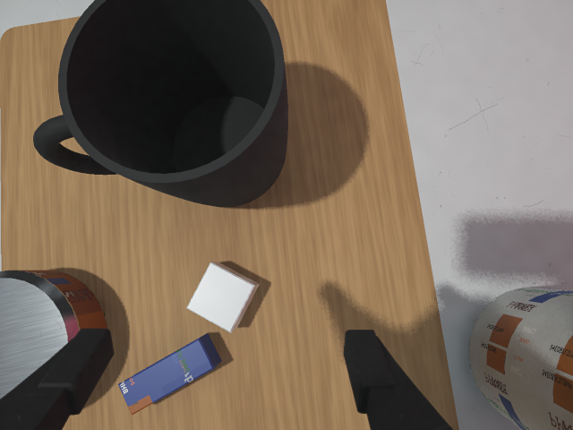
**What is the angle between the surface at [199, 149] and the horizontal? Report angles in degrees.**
0

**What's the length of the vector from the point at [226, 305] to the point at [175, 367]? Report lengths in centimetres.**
4.3

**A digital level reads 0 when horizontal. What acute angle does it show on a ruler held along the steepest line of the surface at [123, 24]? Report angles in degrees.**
89

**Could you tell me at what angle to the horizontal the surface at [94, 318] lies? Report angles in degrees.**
90

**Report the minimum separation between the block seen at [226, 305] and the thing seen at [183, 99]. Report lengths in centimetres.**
3.2

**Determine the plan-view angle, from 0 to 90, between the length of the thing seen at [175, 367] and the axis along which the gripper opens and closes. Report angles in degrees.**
30

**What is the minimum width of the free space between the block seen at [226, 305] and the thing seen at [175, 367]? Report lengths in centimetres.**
1.1

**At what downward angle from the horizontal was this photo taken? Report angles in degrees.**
81

